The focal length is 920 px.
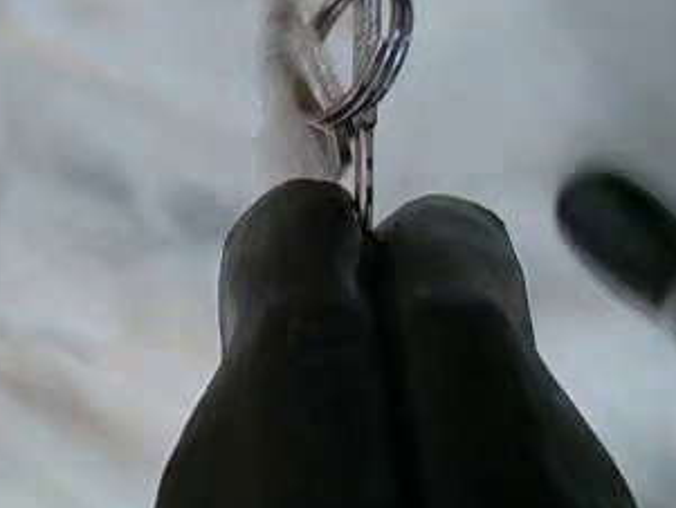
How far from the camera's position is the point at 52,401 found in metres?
0.838

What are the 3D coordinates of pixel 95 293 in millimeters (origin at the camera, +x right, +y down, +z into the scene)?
(-216, 36, 806)

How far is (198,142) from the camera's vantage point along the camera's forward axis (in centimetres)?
75.0

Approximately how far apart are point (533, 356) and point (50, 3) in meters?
0.784

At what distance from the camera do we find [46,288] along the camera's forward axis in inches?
32.14

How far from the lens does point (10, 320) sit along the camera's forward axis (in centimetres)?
83.1

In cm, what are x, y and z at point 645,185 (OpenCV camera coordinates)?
(23.1, -5.1, 68.4)

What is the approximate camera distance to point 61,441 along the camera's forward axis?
2.770 feet

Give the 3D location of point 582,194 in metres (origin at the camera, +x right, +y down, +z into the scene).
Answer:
(0.183, -0.044, 0.678)

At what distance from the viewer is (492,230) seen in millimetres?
91

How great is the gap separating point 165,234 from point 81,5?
21.0cm

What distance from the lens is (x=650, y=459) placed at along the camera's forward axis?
0.721 m

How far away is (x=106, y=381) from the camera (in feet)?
2.693

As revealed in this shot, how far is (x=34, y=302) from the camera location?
822mm
